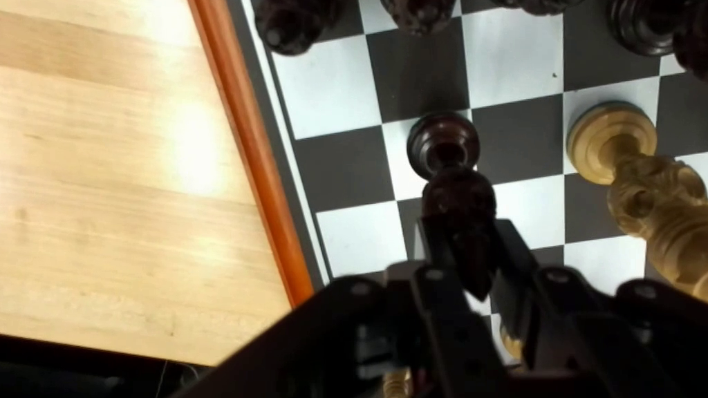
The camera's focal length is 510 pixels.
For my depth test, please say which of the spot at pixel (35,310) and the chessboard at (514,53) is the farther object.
The spot at pixel (35,310).
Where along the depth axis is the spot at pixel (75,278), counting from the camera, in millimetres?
About 305 millimetres.
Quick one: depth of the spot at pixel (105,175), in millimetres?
About 269 millimetres.
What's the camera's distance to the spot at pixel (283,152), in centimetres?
About 23.4 centimetres.
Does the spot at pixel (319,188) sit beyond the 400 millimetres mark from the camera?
No.
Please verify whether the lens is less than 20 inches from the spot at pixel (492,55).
Yes.
